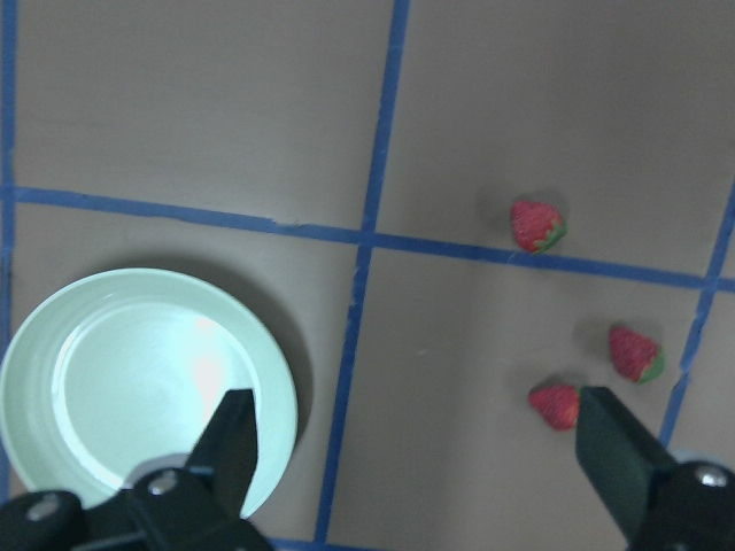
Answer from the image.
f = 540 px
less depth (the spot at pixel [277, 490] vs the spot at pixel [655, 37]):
The spot at pixel [655, 37]
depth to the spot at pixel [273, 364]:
35.6 centimeters
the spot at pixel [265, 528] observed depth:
40.3 centimeters
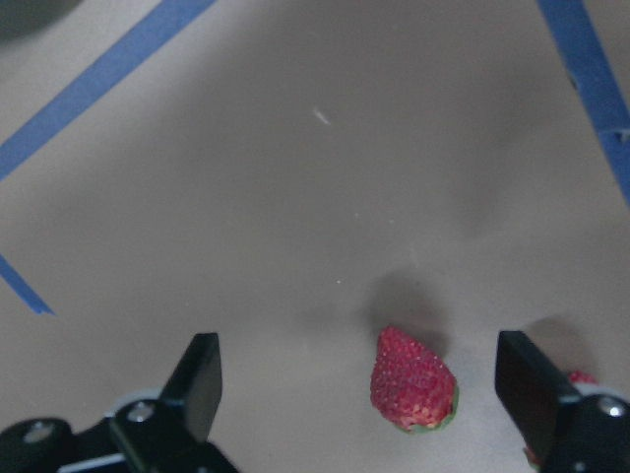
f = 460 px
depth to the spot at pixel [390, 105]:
14.2 centimeters
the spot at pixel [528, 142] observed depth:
13.9 centimeters
